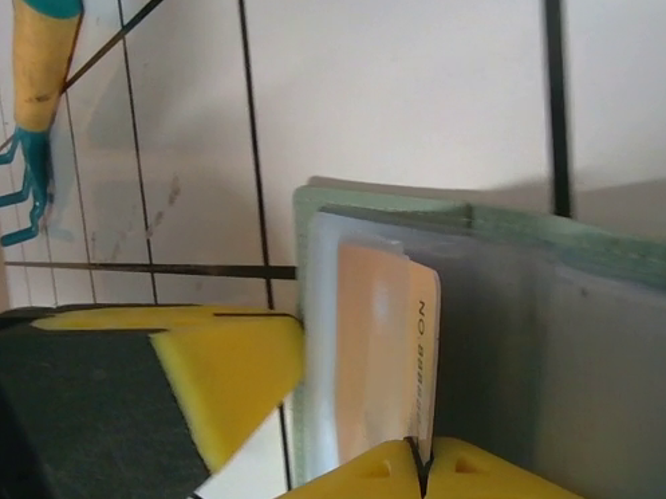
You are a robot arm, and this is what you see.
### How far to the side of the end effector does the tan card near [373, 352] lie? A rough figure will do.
left: 0.01 metres

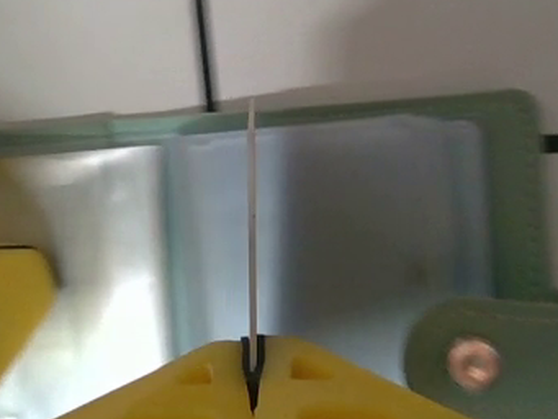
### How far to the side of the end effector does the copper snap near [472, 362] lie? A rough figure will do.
right: 0.04 metres

